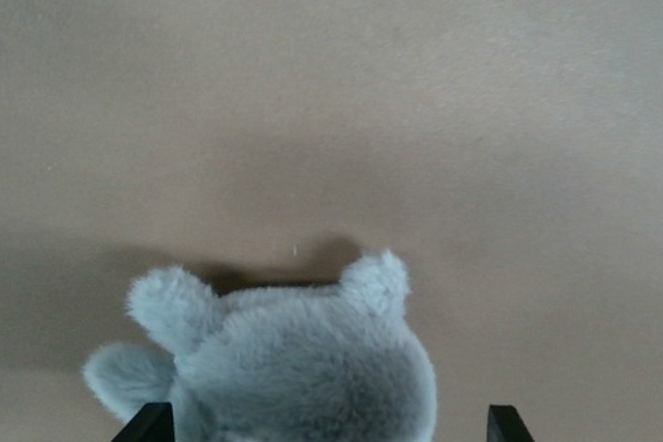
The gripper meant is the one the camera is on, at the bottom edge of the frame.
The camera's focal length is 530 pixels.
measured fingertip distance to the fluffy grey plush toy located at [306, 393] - 2.5 cm.
